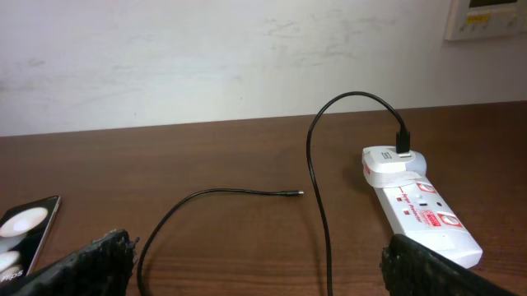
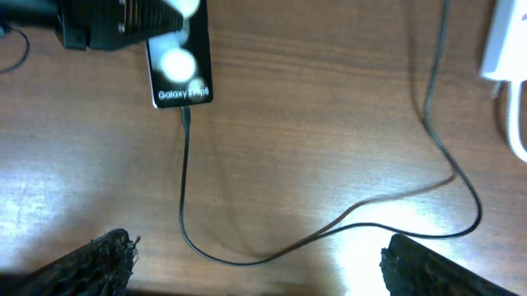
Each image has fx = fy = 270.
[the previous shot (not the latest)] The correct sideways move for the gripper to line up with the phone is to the left.
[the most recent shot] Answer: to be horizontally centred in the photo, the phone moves right.
